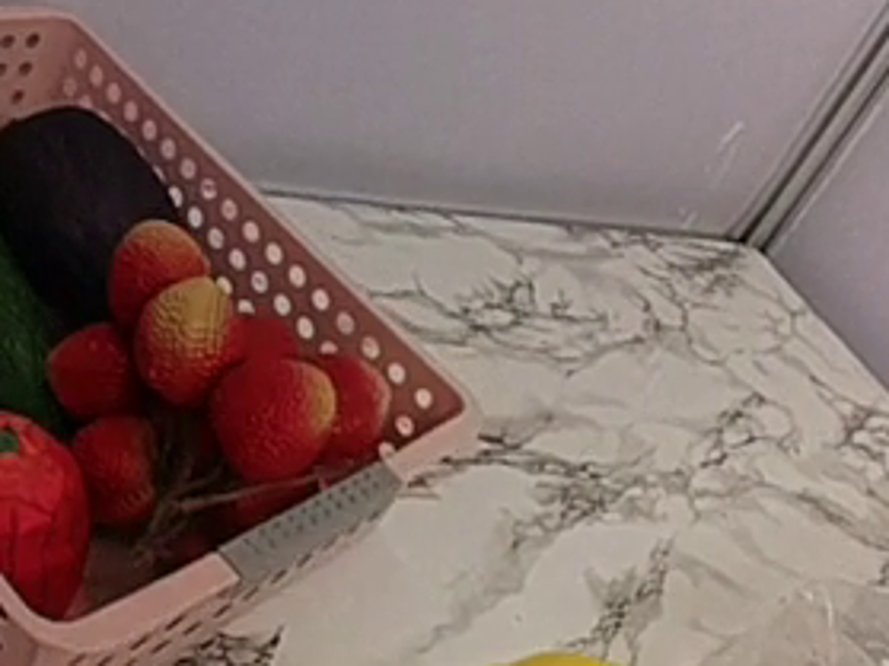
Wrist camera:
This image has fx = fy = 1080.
To hold on to the orange-red fruit @ (272, 406) for as long as possible while panning, which way should the camera go, left or right?
(A) right
(B) left
-> (B) left
To shove the orange-red fruit @ (272, 406) toward the middle of the image, which side of it do you press on, left or right?
(A) right
(B) left
-> (B) left
